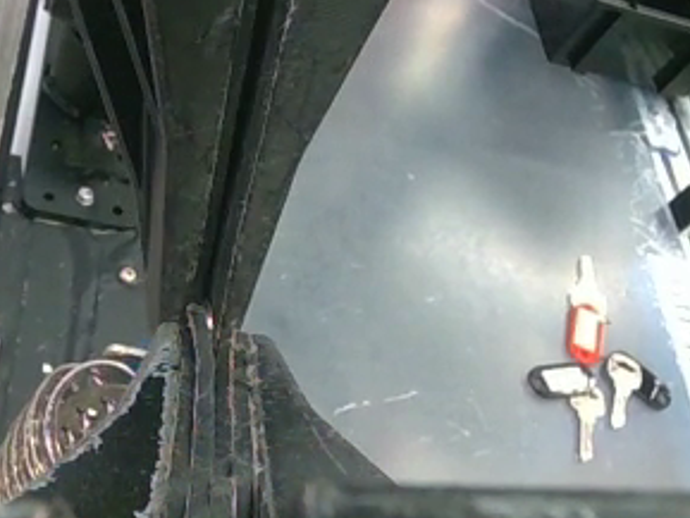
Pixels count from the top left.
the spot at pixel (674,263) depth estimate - 72.7 cm
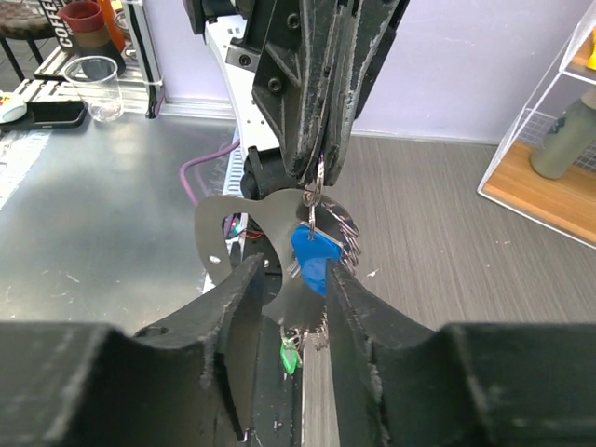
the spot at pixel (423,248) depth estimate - 57.3 cm
